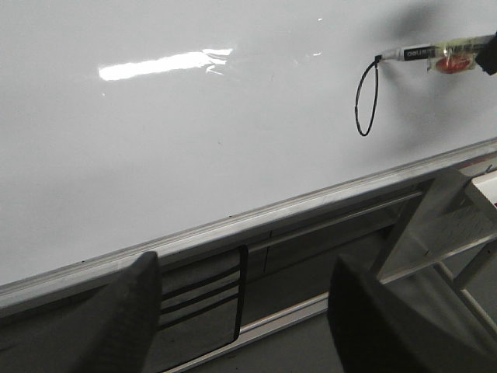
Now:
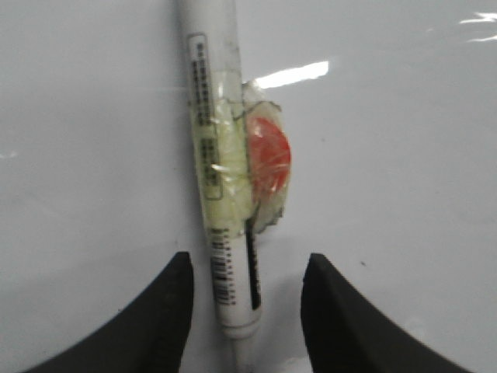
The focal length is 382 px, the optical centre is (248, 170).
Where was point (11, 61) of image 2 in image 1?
[82, 48]
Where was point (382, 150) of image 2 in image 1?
[227, 96]
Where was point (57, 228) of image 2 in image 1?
[96, 116]
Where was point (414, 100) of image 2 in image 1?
[239, 77]
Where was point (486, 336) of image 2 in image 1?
[269, 177]
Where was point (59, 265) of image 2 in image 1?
[96, 132]
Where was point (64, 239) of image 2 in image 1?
[99, 121]
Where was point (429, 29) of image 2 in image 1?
[245, 50]
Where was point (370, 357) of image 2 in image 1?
on the gripper
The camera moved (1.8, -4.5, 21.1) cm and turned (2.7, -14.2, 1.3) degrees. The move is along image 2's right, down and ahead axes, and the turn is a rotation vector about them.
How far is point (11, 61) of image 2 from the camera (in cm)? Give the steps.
Same point in image 1: (82, 48)
Lens distortion: small
With the camera's turn undone = (82, 48) rotated by (-2.7, 14.2, -1.3) degrees = (185, 78)
Shift in x = 185 - 11 = 174 px
Pixels from centre = 185 - 248 = -63 px
Depth = (focal length * move right - pixels from centre * move ahead) / shift = (382 * 1.8 - (-63) * 21.1) / 174 = (687.6 - (-1329.3)) / 174 = 2016.9 / 174 = 11.6 cm
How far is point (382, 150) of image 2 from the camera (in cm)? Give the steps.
Same point in image 1: (227, 96)
Lens distortion: small
With the camera's turn undone = (227, 96) rotated by (-2.7, 14.2, -1.3) degrees = (321, 113)
Shift in x = 321 - 382 = -61 px
Pixels from centre = 321 - 248 = 73 px
Depth = (focal length * move right - pixels from centre * move ahead) / shift = (382 * 1.8 - 73 * 21.1) / (-61) = (687.6 - 1540.3) / (-61) = -852.7 / (-61) = 14.0 cm
